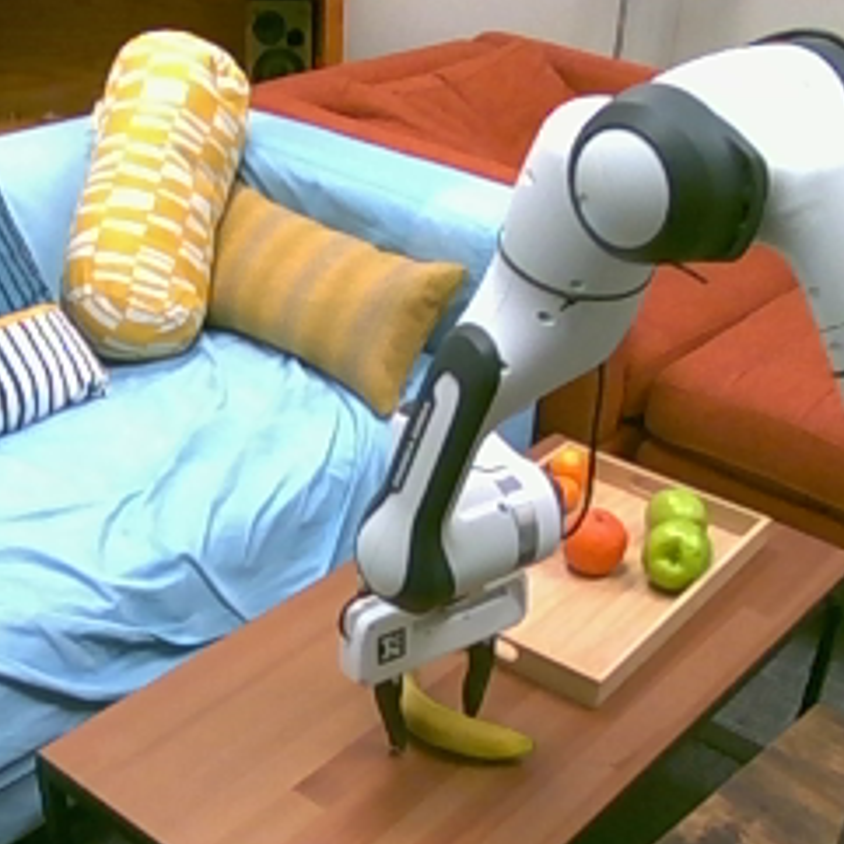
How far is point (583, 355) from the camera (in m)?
0.991
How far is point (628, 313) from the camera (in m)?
0.979
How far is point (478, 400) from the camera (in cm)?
99.9
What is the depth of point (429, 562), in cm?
107.9
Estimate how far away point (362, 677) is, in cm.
126.0
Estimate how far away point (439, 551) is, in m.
1.073
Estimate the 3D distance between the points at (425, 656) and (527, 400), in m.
0.353
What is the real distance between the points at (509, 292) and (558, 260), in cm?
4.8
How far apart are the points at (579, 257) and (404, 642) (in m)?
0.441
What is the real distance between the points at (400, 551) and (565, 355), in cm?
20.4
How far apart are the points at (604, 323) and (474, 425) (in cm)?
11.5
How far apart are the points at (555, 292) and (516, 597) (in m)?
0.424
